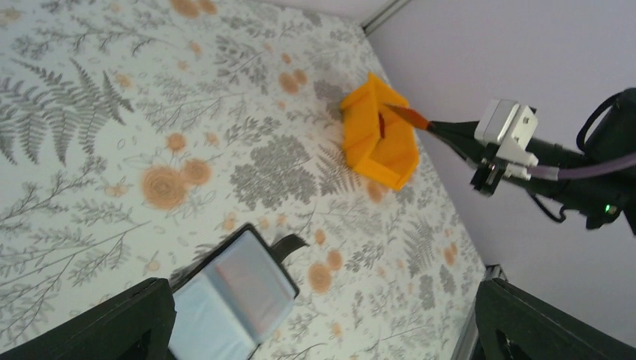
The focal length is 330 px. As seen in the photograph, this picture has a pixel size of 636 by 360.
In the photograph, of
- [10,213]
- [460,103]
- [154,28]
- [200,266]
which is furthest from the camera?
[460,103]

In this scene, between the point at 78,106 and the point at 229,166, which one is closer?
the point at 78,106

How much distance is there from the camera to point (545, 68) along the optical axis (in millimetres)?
686

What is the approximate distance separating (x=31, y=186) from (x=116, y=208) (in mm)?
62

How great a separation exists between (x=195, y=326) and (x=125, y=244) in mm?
96

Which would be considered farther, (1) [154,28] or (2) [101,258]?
(1) [154,28]

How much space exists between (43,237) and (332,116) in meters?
0.438

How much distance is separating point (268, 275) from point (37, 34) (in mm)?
318

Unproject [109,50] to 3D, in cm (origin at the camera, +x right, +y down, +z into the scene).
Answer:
(-22.0, -13.5, 33.8)

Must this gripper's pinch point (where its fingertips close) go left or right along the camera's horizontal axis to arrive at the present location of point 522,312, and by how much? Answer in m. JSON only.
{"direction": "right", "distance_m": 0.044}

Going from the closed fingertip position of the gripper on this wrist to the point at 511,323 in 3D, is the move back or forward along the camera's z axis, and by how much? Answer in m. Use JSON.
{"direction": "back", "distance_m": 0.018}

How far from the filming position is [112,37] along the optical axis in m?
0.345

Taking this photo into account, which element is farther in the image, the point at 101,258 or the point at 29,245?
the point at 101,258

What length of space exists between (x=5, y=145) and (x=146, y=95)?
0.427 ft

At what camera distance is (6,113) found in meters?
0.260

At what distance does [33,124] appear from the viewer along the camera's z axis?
26.9cm

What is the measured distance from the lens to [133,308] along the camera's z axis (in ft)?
0.251

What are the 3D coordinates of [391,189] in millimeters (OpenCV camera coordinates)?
(141, 20, 631)

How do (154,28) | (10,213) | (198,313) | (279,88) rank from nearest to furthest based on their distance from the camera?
(10,213), (198,313), (154,28), (279,88)

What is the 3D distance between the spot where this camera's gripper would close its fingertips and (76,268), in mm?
254

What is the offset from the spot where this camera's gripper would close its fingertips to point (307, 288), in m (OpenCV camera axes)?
(-0.017, 0.101, 0.308)

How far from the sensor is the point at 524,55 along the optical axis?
2.294ft

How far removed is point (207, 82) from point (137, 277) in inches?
9.74

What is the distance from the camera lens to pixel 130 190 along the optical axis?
303mm

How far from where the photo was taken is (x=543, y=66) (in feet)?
2.253

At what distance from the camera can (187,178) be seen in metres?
0.347

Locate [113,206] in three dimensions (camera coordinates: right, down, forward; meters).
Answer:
(-0.184, 0.025, 0.288)
